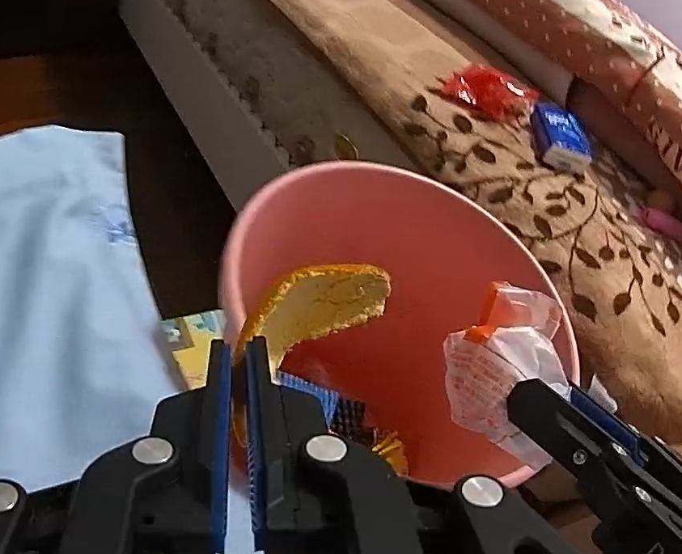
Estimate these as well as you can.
* **the orange peel located at x=324, y=303 camera depth (inches):** 5.9
* **further back: the bag located at x=495, y=369 or the point at x=607, y=388:** point at x=607, y=388
* **the point at x=367, y=199 depth estimate (inches):** 13.5
* **depth of the red packet located at x=482, y=84 (inches):** 19.1
* **camera-to-blue pack located at x=558, y=137 distance (inches):** 18.2
* **estimated depth of the pink bin located at x=285, y=198 (inches):** 11.5
* **distance camera to the point at x=629, y=416 (inches):** 13.9
